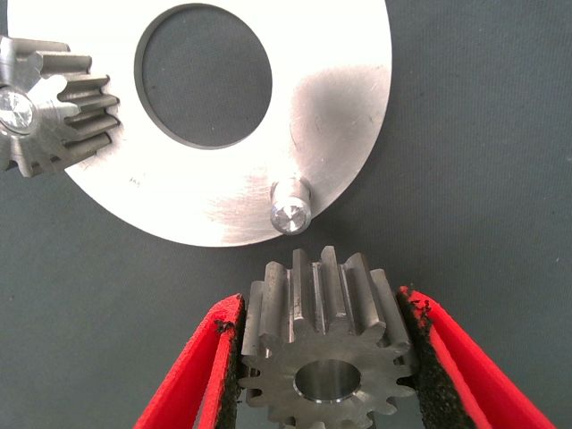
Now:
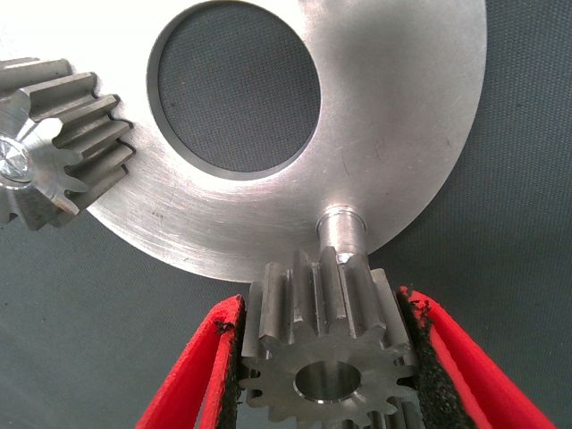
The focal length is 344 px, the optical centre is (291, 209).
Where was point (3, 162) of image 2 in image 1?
[10, 113]
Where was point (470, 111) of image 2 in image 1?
[385, 95]
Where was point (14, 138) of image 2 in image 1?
[24, 93]
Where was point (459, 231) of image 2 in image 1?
[388, 200]
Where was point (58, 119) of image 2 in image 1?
[64, 77]
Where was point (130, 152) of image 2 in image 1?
[114, 122]
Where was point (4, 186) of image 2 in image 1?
[8, 135]
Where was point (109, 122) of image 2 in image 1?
[99, 95]
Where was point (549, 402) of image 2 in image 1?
hidden
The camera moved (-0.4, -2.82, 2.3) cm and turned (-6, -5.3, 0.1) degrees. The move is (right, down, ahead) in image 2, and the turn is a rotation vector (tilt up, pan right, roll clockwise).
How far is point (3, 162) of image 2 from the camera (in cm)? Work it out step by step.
In image 1: (10, 113)
Lens distortion: small
With the camera's turn undone = (10, 113) rotated by (6, 5.3, -0.1) degrees = (51, 81)
Disparity in y = 81 - 162 = -81 px
Pixels from centre = 81 - 209 = -128 px
Depth = (focal length * move down - pixels from centre * move ahead) / disparity = (344 * (-2.82) - (-128) * 2.3) / (-81) = (-970.08 - (-294.4)) / (-81) = -675.68 / (-81) = 8.3 cm
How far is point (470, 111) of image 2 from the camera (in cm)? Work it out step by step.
In image 1: (385, 95)
Lens distortion: small
With the camera's turn undone = (385, 95) rotated by (6, 5.3, -0.1) degrees = (425, 49)
Disparity in y = 49 - 111 = -62 px
Pixels from centre = 49 - 209 = -160 px
Depth = (focal length * move down - pixels from centre * move ahead) / disparity = (344 * (-2.82) - (-160) * 2.3) / (-62) = (-970.08 - (-368)) / (-62) = -602.08 / (-62) = 9.7 cm
